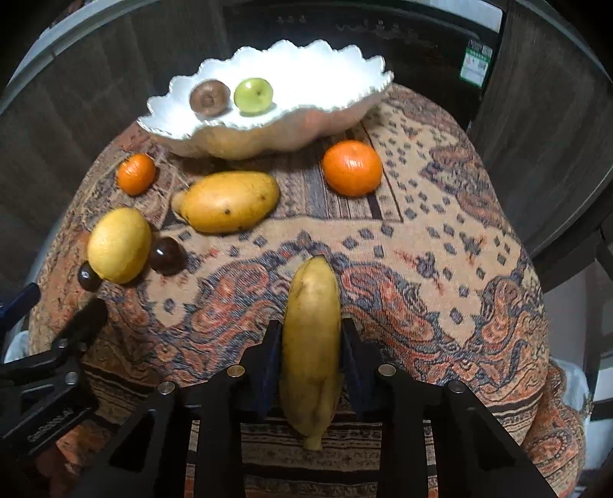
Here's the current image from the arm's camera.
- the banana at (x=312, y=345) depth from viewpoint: 10.0 centimeters.
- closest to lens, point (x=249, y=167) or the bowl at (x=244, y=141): The bowl at (x=244, y=141).
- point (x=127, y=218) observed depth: 13.8 centimeters.
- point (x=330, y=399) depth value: 9.4 centimeters.
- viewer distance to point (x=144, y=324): 14.0 centimeters.
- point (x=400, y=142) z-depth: 21.5 centimeters.
